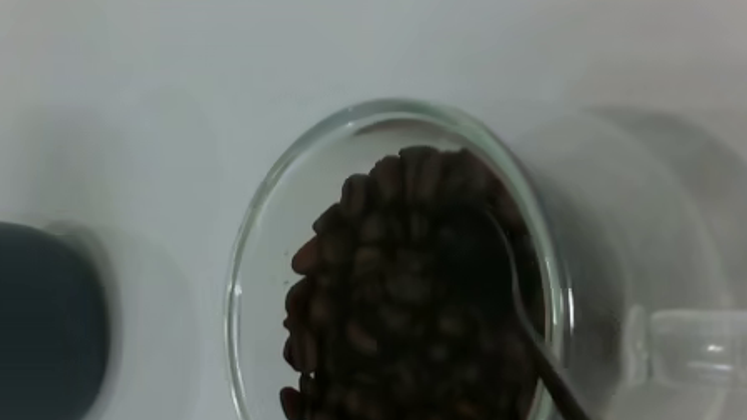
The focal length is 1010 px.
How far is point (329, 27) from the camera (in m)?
0.32
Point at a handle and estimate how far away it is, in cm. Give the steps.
Pixel: (676, 345)
Endpoints: (711, 386), (713, 311)
Span in pixels = sqrt((713 - 711)**2 + (386 - 311)**2) = 75 px
Actual span ~ 1.7 cm
Depth = focal length * actual span / span in pixels = 1010 * 1.7 / 75 = 22.9 cm
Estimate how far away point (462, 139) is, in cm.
19.1
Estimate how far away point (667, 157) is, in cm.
23.5
